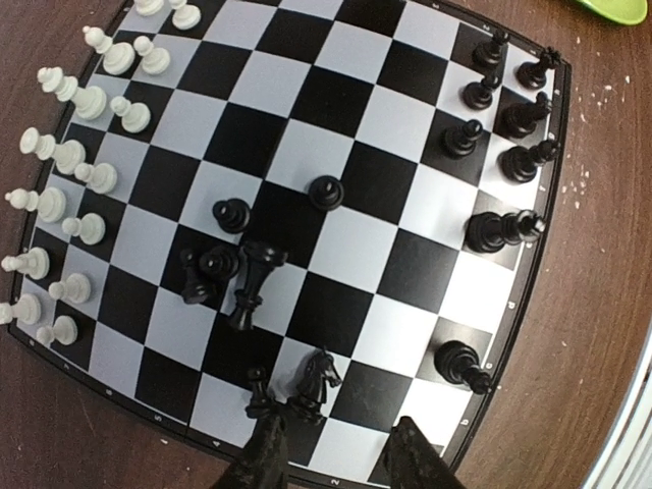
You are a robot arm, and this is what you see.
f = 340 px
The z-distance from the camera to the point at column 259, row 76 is 0.150 m.
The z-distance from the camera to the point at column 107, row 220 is 0.147 m.
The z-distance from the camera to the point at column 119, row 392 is 0.147 m.
